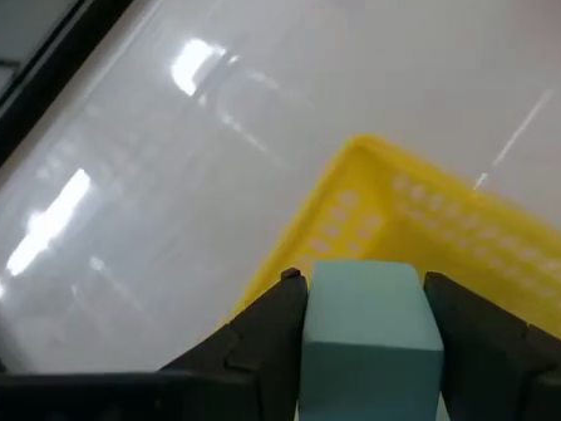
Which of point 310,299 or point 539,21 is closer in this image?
point 310,299

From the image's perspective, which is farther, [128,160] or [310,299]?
[128,160]

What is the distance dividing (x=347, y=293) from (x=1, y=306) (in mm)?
244

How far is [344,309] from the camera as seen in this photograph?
98 millimetres

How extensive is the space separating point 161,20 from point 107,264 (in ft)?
0.563

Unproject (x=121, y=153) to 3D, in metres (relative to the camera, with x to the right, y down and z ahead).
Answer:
(-0.099, -0.035, 0.270)

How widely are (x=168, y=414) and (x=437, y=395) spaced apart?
0.233ft

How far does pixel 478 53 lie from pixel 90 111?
9.76 inches

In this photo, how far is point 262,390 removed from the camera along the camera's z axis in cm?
6.1

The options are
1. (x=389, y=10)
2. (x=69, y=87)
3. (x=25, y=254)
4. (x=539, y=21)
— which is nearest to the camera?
(x=539, y=21)

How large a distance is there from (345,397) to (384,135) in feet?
0.516

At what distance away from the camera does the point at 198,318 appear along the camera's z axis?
0.717 ft

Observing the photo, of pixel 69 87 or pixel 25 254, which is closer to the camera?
pixel 25 254

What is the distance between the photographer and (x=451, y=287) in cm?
9.2

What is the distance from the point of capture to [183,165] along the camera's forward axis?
252 mm

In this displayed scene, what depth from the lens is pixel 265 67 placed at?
25.6 cm

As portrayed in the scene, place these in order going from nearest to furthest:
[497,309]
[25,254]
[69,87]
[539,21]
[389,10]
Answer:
[497,309] < [539,21] < [389,10] < [25,254] < [69,87]

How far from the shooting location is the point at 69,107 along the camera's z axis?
0.297 m

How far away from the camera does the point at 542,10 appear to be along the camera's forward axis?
0.686 ft

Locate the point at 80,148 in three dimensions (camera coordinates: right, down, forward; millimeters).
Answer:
(-129, -40, 282)

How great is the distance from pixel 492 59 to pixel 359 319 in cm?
18.5

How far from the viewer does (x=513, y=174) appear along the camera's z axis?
0.188 metres

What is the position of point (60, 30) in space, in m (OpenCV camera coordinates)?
(-0.149, -0.123, 0.299)
